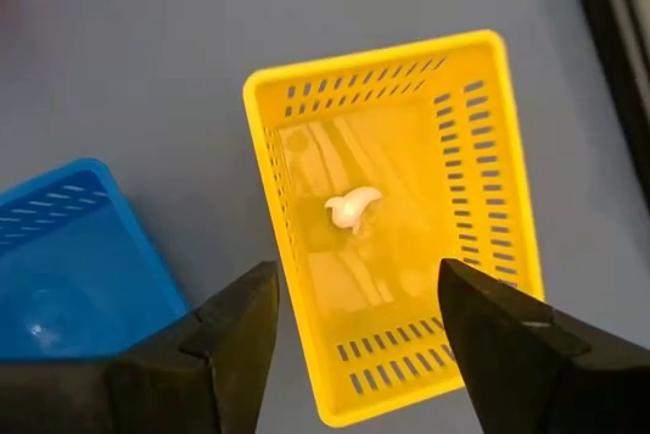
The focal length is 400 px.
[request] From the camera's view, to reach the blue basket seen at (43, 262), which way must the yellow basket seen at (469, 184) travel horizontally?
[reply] left
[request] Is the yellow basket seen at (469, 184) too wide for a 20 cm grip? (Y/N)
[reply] N
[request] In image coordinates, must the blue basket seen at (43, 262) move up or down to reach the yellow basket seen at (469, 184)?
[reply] up
